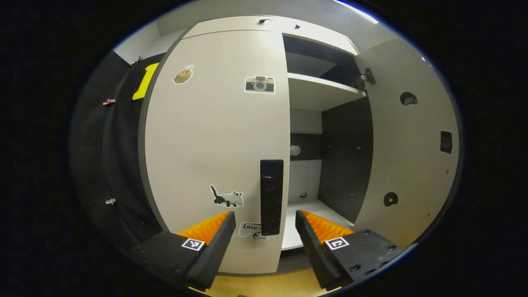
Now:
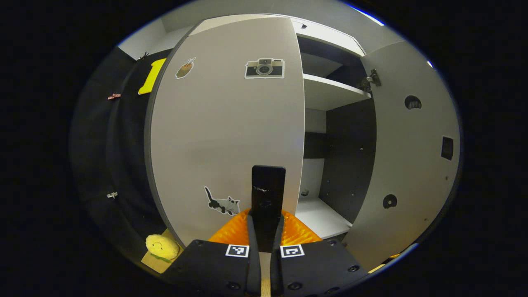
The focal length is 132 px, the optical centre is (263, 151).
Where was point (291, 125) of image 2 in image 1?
[286, 127]
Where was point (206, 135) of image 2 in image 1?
[210, 138]
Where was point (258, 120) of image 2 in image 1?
[257, 124]
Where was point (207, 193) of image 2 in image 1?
[212, 191]
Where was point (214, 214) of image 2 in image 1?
[219, 210]
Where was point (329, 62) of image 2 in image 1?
[323, 62]
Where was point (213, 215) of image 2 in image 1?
[218, 211]
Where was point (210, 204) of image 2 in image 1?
[215, 201]
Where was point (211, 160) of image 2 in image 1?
[216, 160]
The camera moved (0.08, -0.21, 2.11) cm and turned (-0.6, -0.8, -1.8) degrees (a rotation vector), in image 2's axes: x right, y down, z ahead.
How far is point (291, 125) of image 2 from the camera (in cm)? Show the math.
In image 1: (286, 127)
Lens distortion: small
Corrected for the turn = (286, 127) rotated by (0.6, 0.8, 1.8) degrees = (289, 126)
Parallax in x = 289 - 291 = -2 px, too small to triangulate
Depth by eye ~ 17.0 cm
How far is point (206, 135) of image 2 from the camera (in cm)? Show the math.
In image 1: (210, 138)
Lens distortion: small
Corrected for the turn = (210, 138) rotated by (0.6, 0.8, 1.8) degrees = (213, 135)
Parallax in x = 213 - 206 = 7 px, too small to triangulate
Depth by eye ~ 16.0 cm
